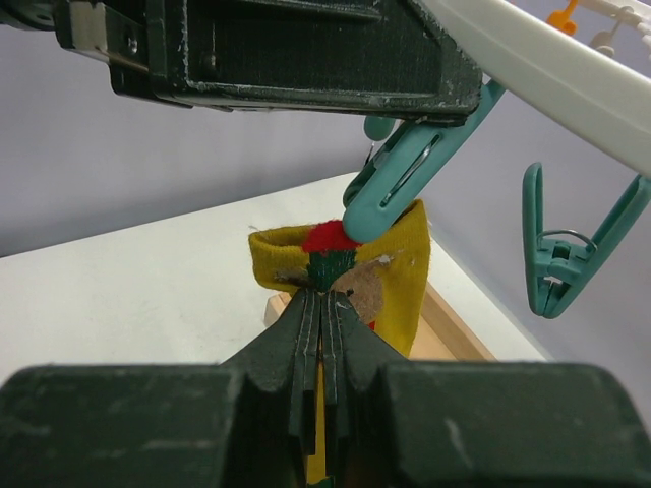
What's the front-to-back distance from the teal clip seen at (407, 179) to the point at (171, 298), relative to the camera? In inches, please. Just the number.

17.2

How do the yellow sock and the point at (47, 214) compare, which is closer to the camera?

yellow sock

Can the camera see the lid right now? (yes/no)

no

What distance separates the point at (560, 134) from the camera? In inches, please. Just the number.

21.8

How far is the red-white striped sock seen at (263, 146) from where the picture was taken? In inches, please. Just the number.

not in this picture

